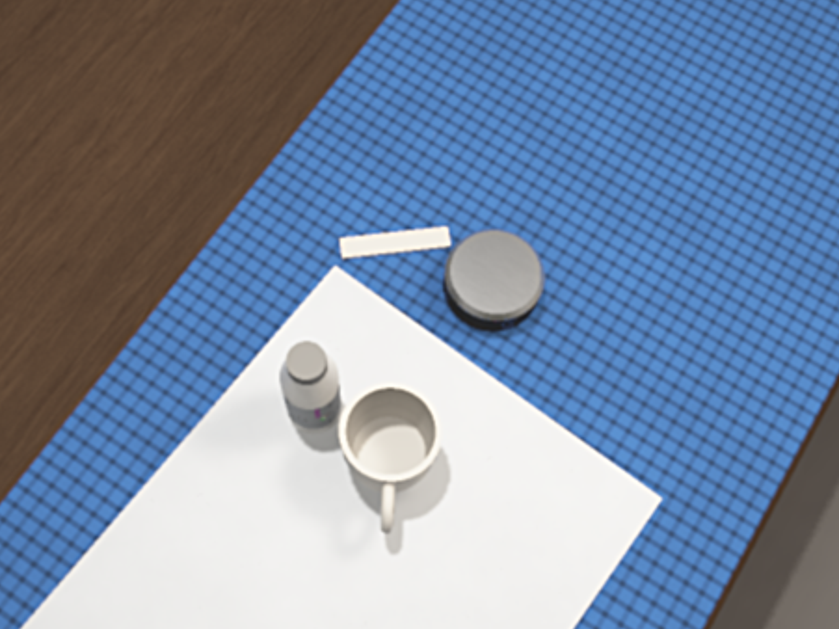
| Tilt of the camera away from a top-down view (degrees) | 23° |
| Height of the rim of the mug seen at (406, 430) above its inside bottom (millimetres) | 64 millimetres |
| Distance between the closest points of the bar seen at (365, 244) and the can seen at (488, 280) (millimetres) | 10 millimetres |
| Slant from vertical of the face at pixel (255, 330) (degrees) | 90° |
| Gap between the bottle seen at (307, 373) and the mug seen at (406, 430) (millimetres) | 12 millimetres |
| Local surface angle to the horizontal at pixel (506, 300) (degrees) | 0° |
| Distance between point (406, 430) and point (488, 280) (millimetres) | 145 millimetres |
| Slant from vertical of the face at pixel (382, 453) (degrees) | 90° |
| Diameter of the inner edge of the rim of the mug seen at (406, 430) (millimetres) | 69 millimetres |
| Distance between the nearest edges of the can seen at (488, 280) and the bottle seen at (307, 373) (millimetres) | 123 millimetres |
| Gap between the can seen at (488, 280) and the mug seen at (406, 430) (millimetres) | 96 millimetres |
